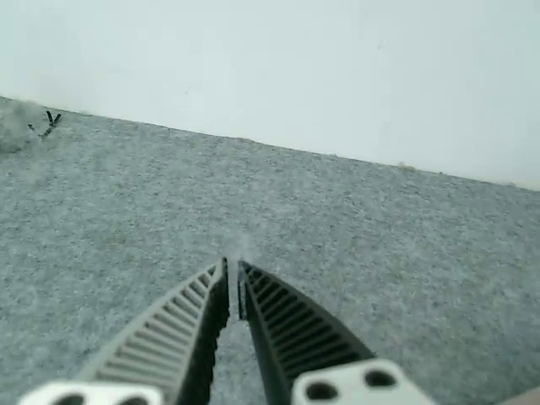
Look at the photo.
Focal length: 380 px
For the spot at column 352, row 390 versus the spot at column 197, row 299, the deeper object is the spot at column 197, row 299.
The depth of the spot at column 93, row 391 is 6.8 cm.
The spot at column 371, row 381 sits 7.1 cm from the camera.
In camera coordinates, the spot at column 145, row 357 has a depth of 8.2 cm.
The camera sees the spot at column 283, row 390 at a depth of 7.4 cm.
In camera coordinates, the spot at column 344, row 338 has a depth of 8.5 cm.
